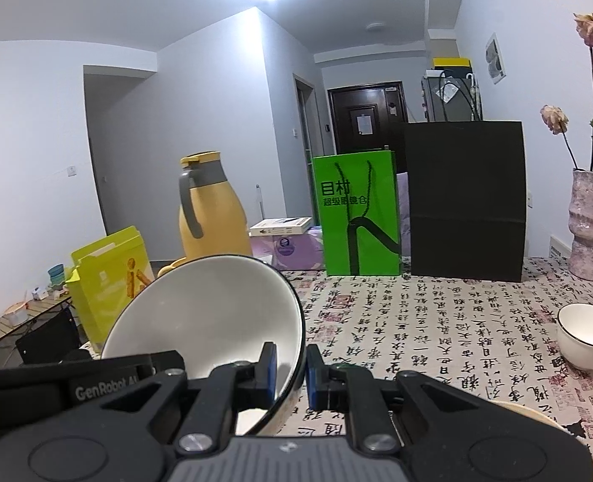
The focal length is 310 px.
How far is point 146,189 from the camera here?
11.661 feet

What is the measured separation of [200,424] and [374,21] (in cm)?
436.5

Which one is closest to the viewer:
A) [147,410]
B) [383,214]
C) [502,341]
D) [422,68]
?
[147,410]

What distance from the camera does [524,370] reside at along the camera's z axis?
30.4 centimetres

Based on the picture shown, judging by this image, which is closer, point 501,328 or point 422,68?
point 501,328

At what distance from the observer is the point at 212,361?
0.168 m

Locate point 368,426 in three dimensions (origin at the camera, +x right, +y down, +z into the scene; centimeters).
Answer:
(1.6, 4.0, 5.8)

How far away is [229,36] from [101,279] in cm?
319.4

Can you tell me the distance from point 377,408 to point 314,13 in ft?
12.953

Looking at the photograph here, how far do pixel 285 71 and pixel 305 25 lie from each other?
80.1 centimetres

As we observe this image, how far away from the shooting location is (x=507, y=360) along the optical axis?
1.098 feet

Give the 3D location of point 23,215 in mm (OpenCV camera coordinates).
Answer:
(-2145, -280, 1769)

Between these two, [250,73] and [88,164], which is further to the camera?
[250,73]

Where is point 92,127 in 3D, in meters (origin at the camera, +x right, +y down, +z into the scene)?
(-2.867, -1.716, 3.574)

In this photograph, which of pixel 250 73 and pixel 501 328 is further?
pixel 250 73

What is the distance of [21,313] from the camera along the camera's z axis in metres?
1.453

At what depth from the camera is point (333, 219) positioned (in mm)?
707

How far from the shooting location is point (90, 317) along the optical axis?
0.467 m

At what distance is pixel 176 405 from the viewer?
71 mm

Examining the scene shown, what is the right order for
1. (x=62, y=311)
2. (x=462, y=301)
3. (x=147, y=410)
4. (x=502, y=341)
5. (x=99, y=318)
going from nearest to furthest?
(x=147, y=410)
(x=502, y=341)
(x=99, y=318)
(x=462, y=301)
(x=62, y=311)

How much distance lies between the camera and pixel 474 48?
225.9cm

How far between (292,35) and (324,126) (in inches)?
60.25

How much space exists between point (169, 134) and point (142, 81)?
88.5cm
